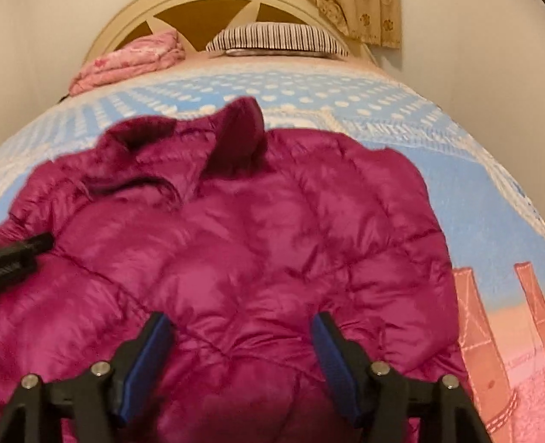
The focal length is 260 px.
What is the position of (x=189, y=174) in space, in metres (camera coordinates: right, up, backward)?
(-0.079, 0.046, -0.241)

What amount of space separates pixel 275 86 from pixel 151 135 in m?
0.376

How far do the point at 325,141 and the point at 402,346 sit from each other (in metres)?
0.212

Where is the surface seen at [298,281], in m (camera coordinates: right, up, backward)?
(0.015, -0.033, -0.144)

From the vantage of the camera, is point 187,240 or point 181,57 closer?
point 187,240

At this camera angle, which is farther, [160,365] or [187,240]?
[187,240]

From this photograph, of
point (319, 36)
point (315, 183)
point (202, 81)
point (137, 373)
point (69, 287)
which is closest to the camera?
point (137, 373)

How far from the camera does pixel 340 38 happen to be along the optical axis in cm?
120.2

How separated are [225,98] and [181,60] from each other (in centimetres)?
91.4

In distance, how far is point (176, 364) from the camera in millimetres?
98

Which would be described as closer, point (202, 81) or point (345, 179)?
point (345, 179)

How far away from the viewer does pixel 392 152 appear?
206 mm

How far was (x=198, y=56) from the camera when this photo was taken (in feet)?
3.752

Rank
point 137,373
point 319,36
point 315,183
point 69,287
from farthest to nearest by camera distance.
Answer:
point 319,36 > point 315,183 > point 69,287 > point 137,373

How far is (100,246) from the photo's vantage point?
0.485ft

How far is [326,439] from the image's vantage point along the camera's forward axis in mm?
72

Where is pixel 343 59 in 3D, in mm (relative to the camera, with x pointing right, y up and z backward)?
(356, 774, -1057)

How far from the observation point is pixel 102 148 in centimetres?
21.5

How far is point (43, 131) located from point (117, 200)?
2.269 feet

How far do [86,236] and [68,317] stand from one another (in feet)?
0.238

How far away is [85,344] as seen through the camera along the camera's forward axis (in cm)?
9.8

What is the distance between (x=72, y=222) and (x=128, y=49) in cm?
123.3

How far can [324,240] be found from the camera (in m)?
0.166
